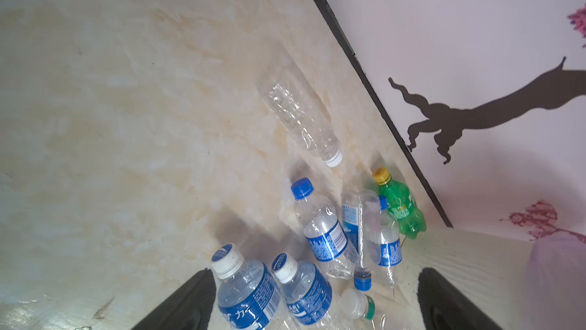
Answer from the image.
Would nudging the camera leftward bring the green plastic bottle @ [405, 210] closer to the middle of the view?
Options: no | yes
no
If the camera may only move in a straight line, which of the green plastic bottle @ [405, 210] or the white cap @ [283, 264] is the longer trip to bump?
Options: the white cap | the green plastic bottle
the green plastic bottle
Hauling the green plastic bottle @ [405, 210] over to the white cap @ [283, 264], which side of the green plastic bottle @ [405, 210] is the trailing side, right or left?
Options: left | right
right
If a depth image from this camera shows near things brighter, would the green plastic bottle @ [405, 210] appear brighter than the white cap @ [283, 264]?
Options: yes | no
no
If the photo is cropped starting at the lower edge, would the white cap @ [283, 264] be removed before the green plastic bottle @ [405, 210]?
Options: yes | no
yes
